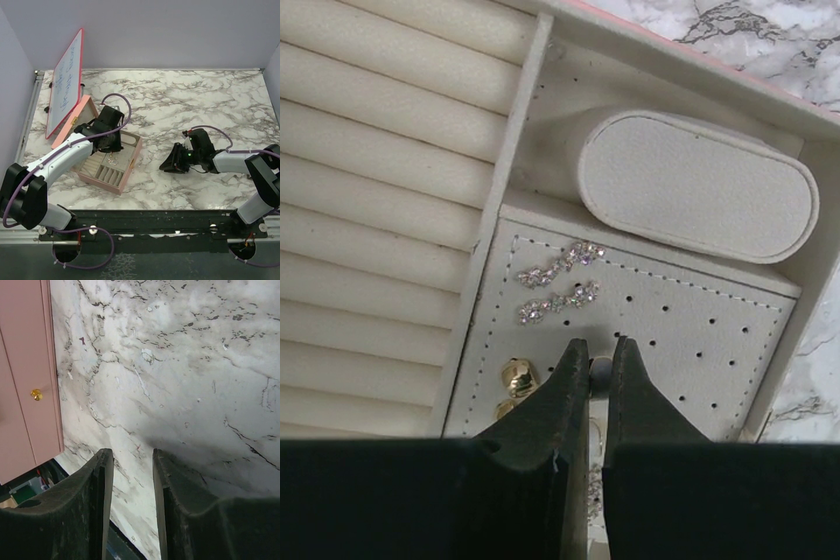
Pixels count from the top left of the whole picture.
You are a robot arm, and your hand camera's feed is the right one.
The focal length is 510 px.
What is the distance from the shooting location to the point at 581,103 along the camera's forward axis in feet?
0.541

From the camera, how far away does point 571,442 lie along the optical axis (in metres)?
0.078

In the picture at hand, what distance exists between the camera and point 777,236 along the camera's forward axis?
0.139m

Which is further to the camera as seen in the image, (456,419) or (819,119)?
(456,419)

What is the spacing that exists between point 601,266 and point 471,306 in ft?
0.127

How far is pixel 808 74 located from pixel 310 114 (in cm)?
19.0

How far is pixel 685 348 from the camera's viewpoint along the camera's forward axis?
6.23 inches

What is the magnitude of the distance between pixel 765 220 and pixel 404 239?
10.3 cm

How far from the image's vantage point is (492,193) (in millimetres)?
138

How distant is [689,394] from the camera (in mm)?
163

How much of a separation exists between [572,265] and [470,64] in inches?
2.34

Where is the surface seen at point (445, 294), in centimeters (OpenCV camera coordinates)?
(-3.3, 0.4, 15.6)

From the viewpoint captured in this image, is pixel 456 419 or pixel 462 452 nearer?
pixel 462 452

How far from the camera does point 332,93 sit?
0.137 metres

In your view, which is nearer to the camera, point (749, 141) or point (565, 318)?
point (749, 141)

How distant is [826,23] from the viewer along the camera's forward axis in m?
0.201

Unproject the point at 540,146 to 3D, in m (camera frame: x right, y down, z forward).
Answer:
(-0.006, -0.044, 0.168)
